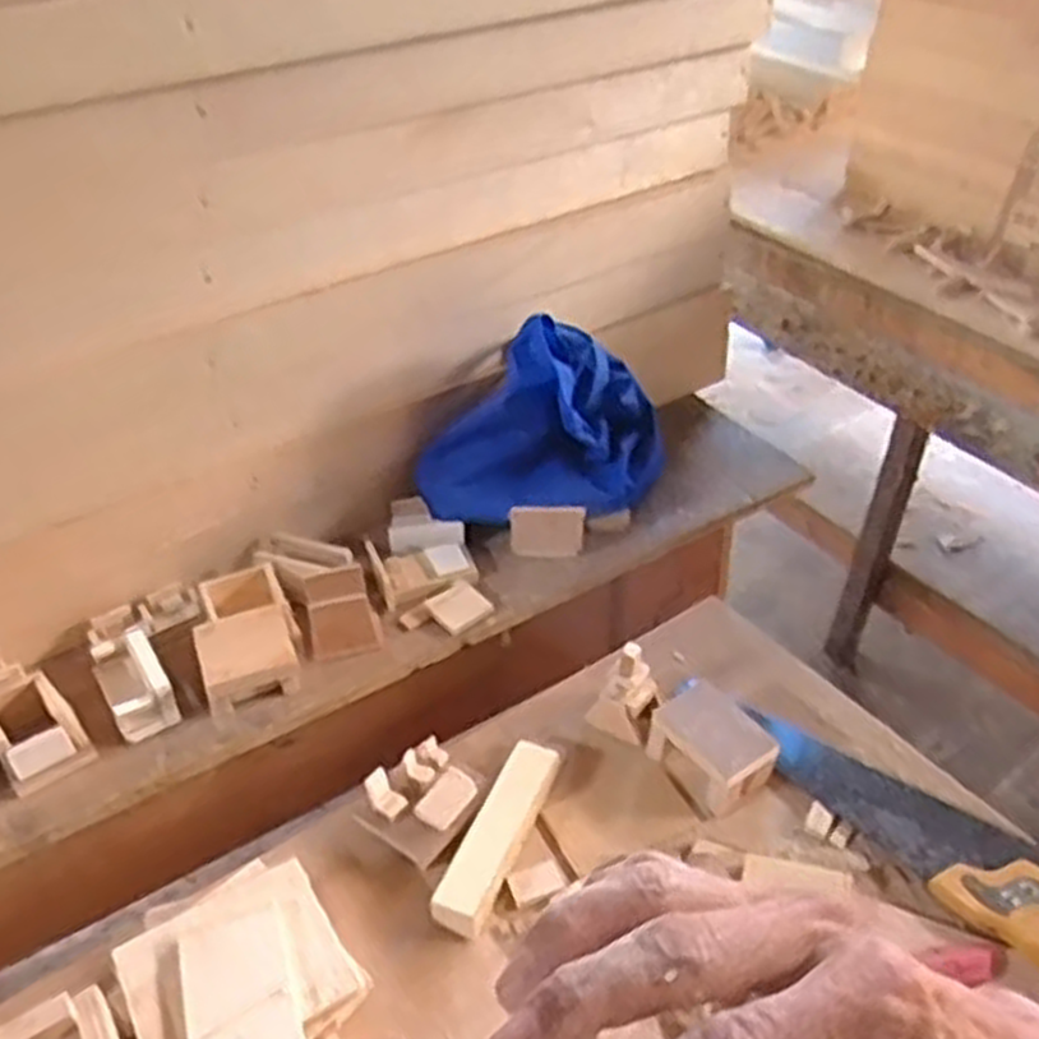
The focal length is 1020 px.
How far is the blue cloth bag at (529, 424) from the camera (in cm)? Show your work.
Opposite edges: (417, 459), (664, 459)
Real size ~ 25.7 cm
Size in pixels = 664 - 417 = 247 px
Distance from the camera = focal length * real size / size in pixels = 1020 * 25.7 / 247 = 106.1 cm
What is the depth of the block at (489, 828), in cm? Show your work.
Opposite edges: (541, 745), (448, 930)
Real size ~ 16.8 cm
Size in pixels = sqrt((541 - 448)**2 + (930 - 745)**2) = 207 px
Distance from the camera = focal length * real size / size in pixels = 1020 * 16.8 / 207 = 82.8 cm
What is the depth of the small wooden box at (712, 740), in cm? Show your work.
Opposite edges: (665, 701), (753, 792)
Real size ~ 10.9 cm
Size in pixels = sqrt((753 - 665)**2 + (792 - 701)**2) = 127 px
Distance from the camera = focal length * real size / size in pixels = 1020 * 10.9 / 127 = 87.5 cm
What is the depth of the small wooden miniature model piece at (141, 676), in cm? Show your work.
Opposite edges: (109, 638), (153, 736)
Real size ~ 9.9 cm
Size in pixels = sqrt((153 - 109)**2 + (736 - 638)**2) = 107 px
Distance from the camera = focal length * real size / size in pixels = 1020 * 9.9 / 107 = 94.4 cm
